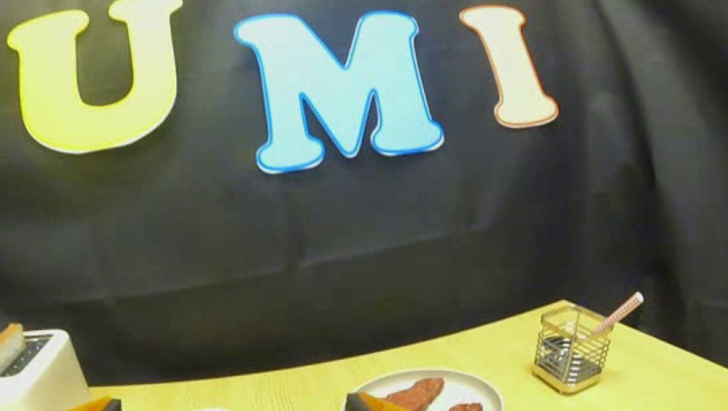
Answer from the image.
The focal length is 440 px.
camera range to the white toaster at (15, 382): 30 cm
the spot at pixel (477, 356) camera depth: 64 cm
the spot at pixel (564, 77) observed depth: 90 cm
closer to camera (the spot at pixel (183, 396) vs the spot at pixel (205, 115)): the spot at pixel (183, 396)
distance camera to the plate at (452, 394): 52 cm
nearer the camera, the spot at pixel (77, 287) or the spot at pixel (397, 68): the spot at pixel (77, 287)
the spot at pixel (295, 208) camera distance: 70 cm
real distance the spot at pixel (183, 396) to the white toaster at (15, 382): 30 cm
